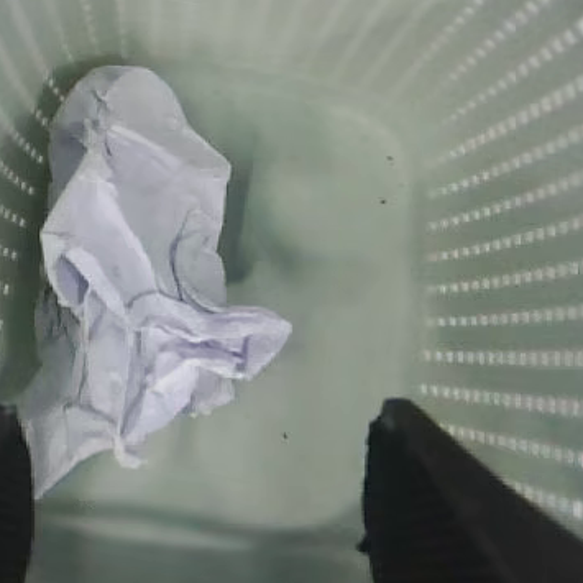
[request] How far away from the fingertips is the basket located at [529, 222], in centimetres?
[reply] 13.0 cm
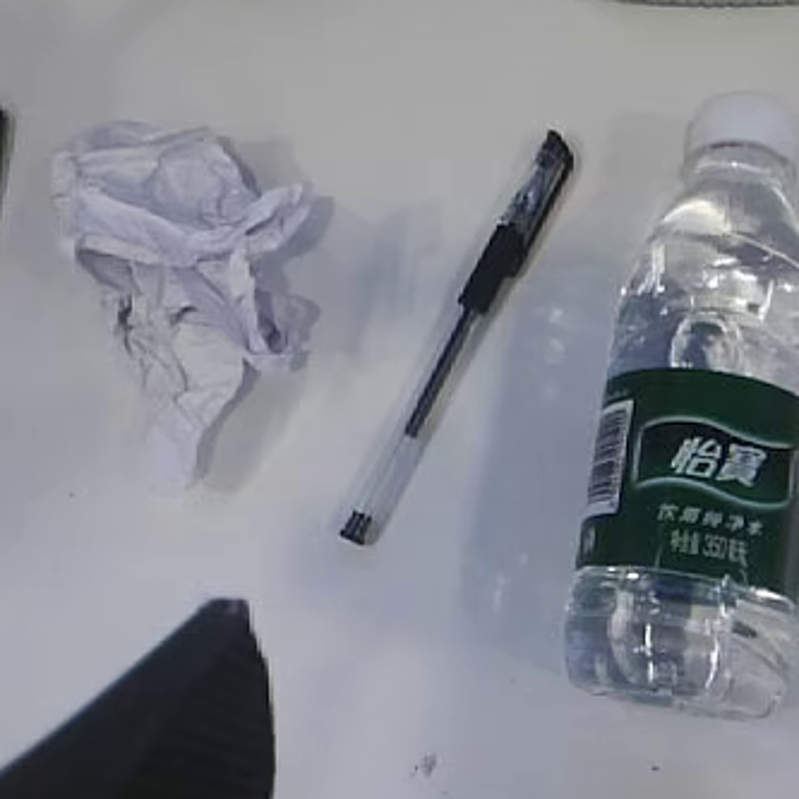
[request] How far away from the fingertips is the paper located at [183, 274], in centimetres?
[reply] 26.2 cm
